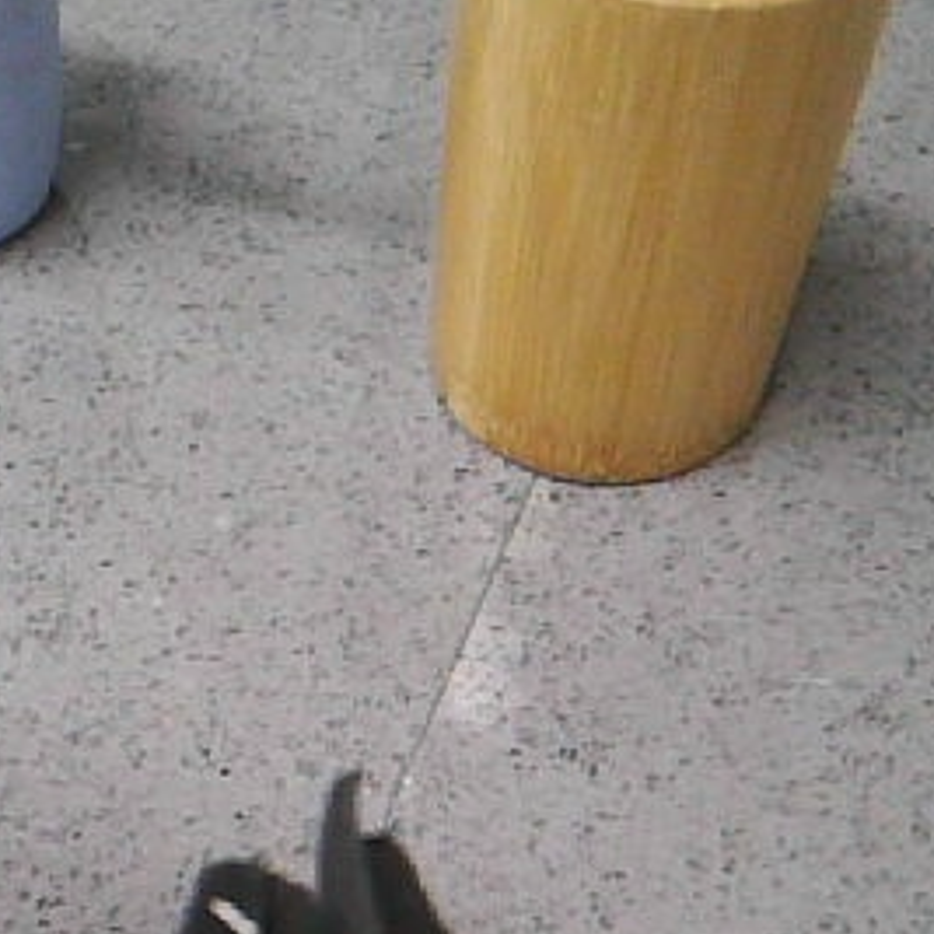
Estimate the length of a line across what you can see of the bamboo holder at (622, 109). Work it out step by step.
True size ≈ 7.7 cm
Edge pixels: (453, 55), (829, 175)
Size in pixels = √((829 − 453)² + (175 − 55)²) = 395 px
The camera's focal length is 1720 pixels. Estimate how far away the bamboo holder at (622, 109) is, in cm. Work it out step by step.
Depth = focal length × true size ÷ size in pixels = 1720 × 7.7 ÷ 395 = 33.5 cm
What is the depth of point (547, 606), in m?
0.377
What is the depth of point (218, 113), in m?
0.481
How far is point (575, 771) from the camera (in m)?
0.352
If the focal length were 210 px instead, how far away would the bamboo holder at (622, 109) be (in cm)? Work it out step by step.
Depth = focal length × true size ÷ size in pixels = 210 × 7.7 ÷ 395 = 4.1 cm
